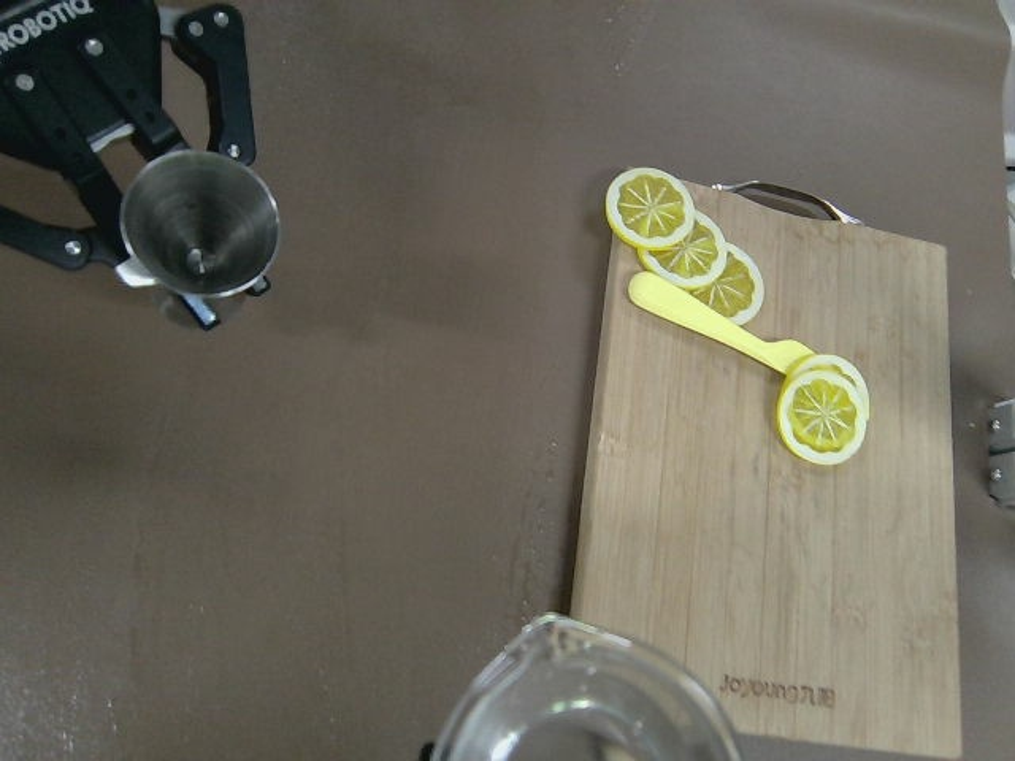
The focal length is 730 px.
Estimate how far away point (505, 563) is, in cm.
41.3
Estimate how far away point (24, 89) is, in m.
0.241
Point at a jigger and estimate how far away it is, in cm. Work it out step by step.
Location: (197, 224)
Edge pixels: (200, 151), (200, 295)
Size in pixels = 295 - 151 = 144 px
Real size ≈ 4.7 cm
Depth = focal length · real size / size in pixels = 730 · 4.7 / 144 = 23.8 cm
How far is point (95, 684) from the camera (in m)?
0.356
